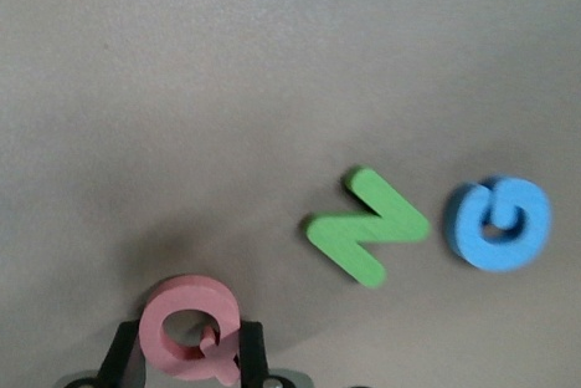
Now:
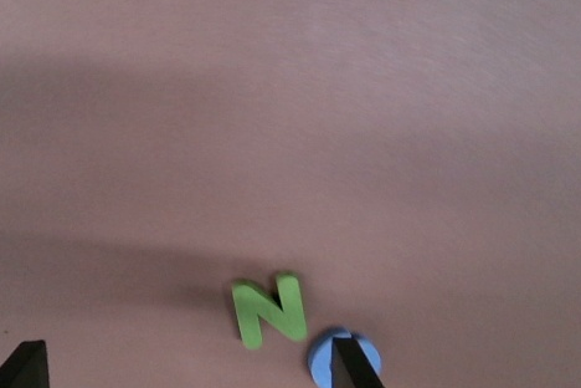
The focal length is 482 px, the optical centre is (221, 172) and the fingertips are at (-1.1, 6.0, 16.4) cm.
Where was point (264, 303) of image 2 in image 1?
[352, 223]
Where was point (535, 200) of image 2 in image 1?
out of view
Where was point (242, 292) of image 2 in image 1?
[319, 230]
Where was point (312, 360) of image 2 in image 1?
[458, 246]
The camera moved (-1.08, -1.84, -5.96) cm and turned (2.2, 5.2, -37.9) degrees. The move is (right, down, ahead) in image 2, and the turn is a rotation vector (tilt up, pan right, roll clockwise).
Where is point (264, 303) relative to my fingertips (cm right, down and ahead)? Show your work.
Match in image 1: (352, 223)
Lens distortion: small
Without the rotation = (352, 223) rotated by (-2.2, -5.2, 37.9) degrees = (246, 295)
Shift in x = 246 - 264 = -18 px
Pixels from centre = 246 - 221 = 25 px
Depth = (focal length · move right - pixels from centre · move ahead) / shift = (482 · (-1.08) - 25 · (-5.96)) / (-18) = (-520.56 - (-149)) / (-18) = -371.56 / (-18) = 20.6 cm
Right of the camera = (x - centre x) · depth / focal length = (264 - 221) · 20.6 / 482 = 1.8 cm
Down from the camera = (y - centre y) · depth / focal length = (303 - 172) · 20.6 / 482 = 5.6 cm
From the fingertips = (right, down, depth) - fingertips = (1.8, 5.6, 20.6) - (-1.1, 6.0, 16.4) = (2.9, -0.4, 4.2) cm
Between the fingers? no
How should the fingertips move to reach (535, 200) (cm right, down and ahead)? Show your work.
Match in image 1: out of view, so can't triangulate
Estimated depth ≈ 21.0 cm
Right of the camera ≈ 13.9 cm
Down from the camera ≈ 1.3 cm
From the fingertips = (right, down, depth) - fingertips = (13.9, 1.3, 21.0) - (-1.1, 6.0, 16.4) = (15.0, -4.7, 4.6) cm
Between the fingers? no
